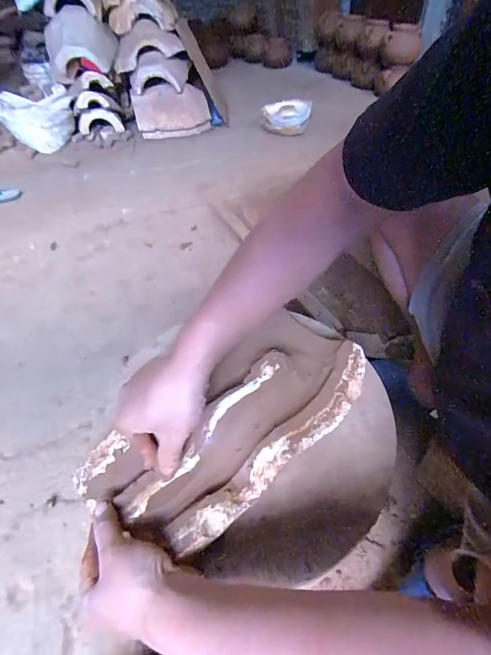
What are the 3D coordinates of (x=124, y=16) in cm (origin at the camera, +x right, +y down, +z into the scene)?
(-52.7, -138.0, 150.6)

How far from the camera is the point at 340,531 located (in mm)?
393

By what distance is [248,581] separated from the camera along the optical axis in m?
0.36

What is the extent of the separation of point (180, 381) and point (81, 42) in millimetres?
2184

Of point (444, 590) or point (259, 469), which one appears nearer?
point (259, 469)

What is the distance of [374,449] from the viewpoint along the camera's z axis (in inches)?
17.73

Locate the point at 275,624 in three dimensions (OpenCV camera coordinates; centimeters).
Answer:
(2.3, 20.7, 25.9)

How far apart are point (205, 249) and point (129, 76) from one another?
112.9cm

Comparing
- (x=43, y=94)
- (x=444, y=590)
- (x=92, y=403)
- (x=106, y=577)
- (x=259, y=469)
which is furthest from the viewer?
(x=43, y=94)

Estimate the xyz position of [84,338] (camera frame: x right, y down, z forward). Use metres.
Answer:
(-0.462, 0.028, 1.074)

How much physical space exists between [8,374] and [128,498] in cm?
78.1

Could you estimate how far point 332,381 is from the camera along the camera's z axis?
0.47 meters

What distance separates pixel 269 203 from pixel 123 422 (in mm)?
1240

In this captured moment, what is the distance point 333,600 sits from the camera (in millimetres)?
267

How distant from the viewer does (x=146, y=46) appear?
1.61m

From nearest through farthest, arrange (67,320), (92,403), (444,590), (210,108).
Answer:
1. (444,590)
2. (92,403)
3. (67,320)
4. (210,108)

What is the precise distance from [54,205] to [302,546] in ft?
5.79

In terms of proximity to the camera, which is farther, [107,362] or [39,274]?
[39,274]

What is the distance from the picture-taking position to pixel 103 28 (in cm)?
169.2

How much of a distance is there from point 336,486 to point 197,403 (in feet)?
0.68

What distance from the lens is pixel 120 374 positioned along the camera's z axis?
35.86 inches

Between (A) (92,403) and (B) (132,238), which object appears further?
(B) (132,238)

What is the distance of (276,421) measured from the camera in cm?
44.0
